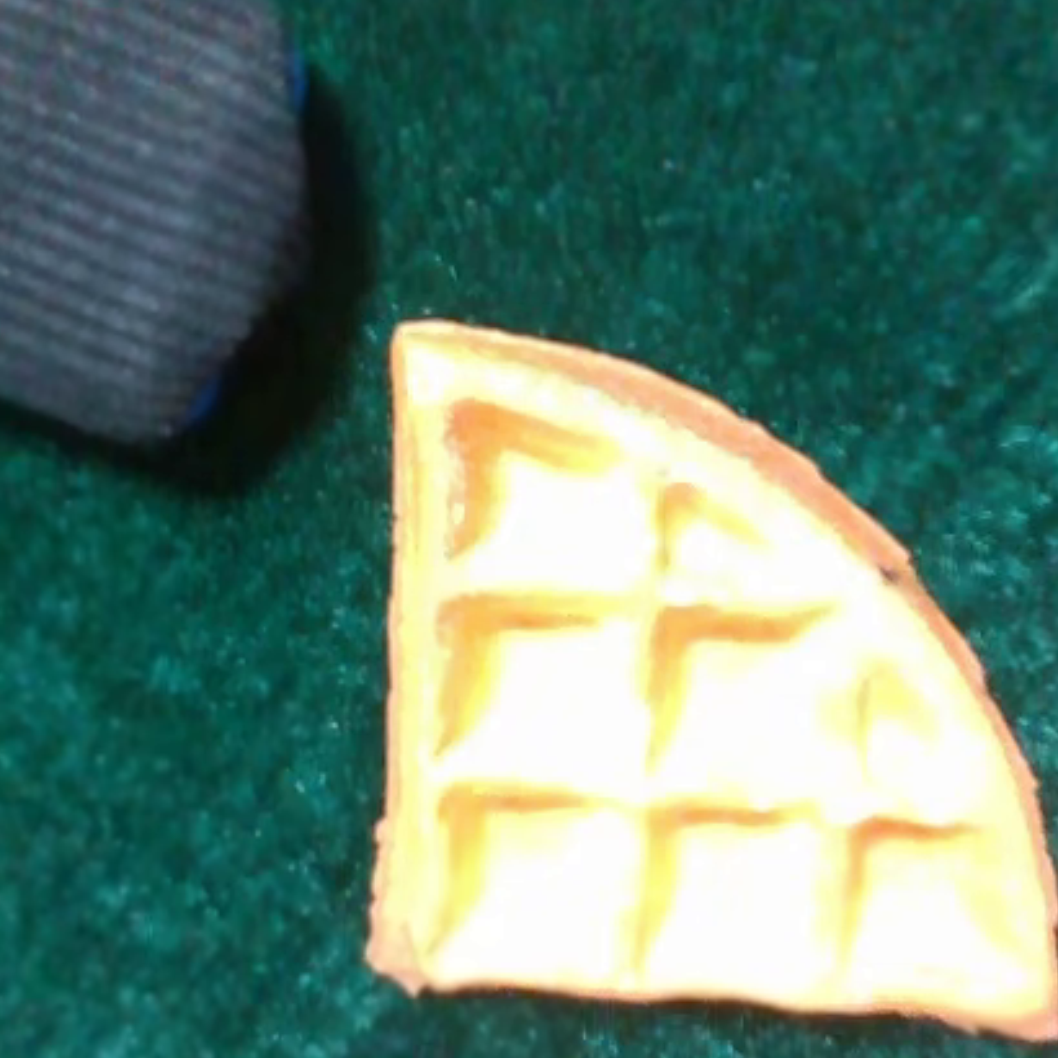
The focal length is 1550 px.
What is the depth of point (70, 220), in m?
0.183
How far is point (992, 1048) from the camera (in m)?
0.218
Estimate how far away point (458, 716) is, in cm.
18.3
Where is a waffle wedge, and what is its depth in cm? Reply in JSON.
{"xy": [690, 801], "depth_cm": 18.0}
